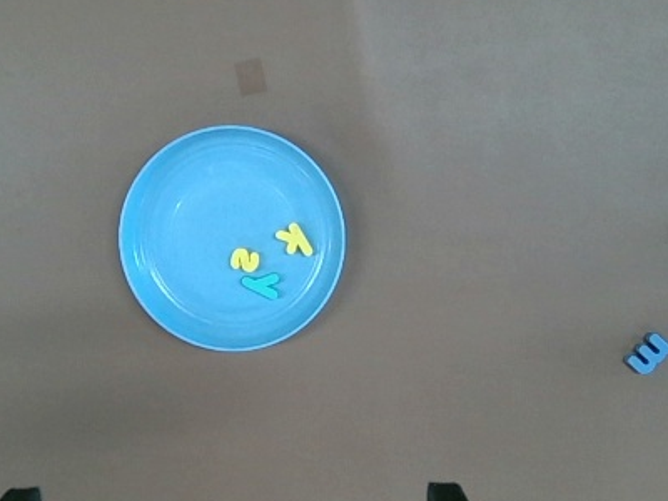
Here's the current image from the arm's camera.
the point at (608, 87) depth estimate: 0.589 metres
Distance (the point at (608, 87), the point at (311, 341)): 0.347 metres
estimated 3D distance, the blue plate near (174, 279) to the point at (466, 102): 0.304 metres
